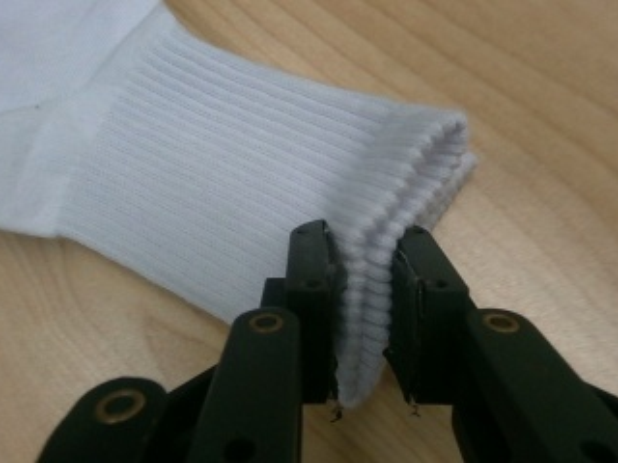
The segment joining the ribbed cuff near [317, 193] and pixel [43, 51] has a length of 10.5 centimetres.
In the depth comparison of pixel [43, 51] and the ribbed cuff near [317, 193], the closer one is the ribbed cuff near [317, 193].
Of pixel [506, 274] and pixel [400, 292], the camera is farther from pixel [506, 274].
